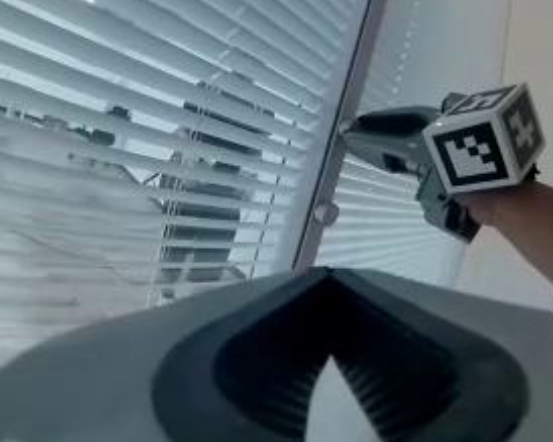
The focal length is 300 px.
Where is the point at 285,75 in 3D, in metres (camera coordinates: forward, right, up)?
(0.303, 0.007, 0.155)

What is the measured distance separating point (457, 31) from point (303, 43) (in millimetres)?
566

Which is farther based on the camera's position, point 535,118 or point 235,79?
point 235,79

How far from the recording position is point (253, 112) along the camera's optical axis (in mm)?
296

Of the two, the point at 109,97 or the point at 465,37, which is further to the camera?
the point at 465,37

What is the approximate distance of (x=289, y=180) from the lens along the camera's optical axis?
1.190 feet

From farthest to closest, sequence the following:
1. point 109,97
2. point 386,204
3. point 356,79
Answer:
point 386,204 > point 356,79 > point 109,97

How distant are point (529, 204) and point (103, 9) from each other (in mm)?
391

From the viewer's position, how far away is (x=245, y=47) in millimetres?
260

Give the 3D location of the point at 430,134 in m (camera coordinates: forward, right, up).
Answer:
(0.219, 0.124, 0.064)

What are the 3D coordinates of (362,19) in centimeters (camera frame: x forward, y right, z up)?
(32.5, 10.9, 25.9)

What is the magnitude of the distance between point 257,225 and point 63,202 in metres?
0.196

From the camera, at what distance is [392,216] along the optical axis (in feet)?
1.935

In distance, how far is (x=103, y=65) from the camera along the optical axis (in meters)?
0.197

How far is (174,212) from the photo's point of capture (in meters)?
0.287

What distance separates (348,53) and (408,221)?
0.435 m

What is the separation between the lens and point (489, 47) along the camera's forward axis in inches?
30.80

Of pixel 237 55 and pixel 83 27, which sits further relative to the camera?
pixel 237 55

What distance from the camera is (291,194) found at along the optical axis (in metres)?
0.372

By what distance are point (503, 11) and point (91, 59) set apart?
4.768 feet

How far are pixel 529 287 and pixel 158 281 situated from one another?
4.297ft

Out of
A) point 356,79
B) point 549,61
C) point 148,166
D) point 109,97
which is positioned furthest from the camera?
point 549,61

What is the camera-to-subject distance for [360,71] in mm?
347
